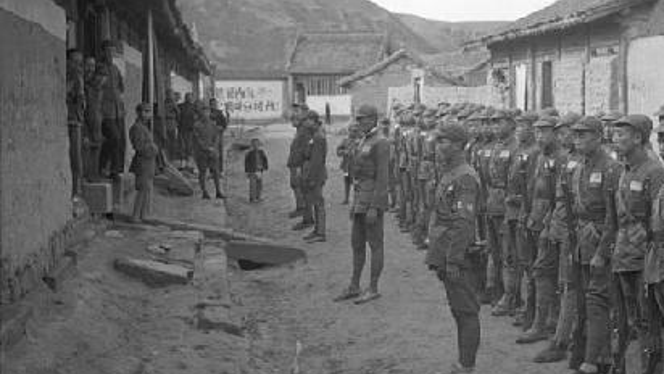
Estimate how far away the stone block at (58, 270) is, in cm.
783.8
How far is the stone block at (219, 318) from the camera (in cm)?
817.2
